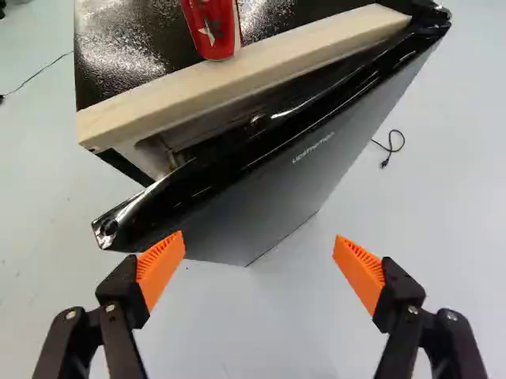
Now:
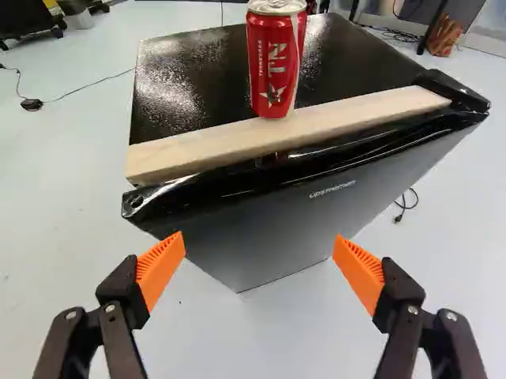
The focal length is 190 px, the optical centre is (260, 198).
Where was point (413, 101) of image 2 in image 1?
[374, 19]
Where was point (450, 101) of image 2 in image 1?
[410, 17]
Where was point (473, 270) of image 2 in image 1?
[457, 203]
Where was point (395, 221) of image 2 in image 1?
[382, 166]
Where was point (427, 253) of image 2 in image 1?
[413, 193]
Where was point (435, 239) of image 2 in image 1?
[421, 179]
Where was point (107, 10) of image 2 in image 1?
out of view
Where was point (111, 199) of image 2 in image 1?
[97, 184]
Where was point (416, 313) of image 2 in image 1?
on the gripper
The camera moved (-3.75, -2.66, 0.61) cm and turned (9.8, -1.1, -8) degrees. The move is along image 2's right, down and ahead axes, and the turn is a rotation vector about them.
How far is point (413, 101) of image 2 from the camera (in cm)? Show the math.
Same point in image 1: (374, 19)
Lens distortion: too large to triangulate
Depth ≈ 26.1 cm
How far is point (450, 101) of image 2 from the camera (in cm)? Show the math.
Same point in image 1: (410, 17)
Lens distortion: too large to triangulate
Depth ≈ 26.0 cm
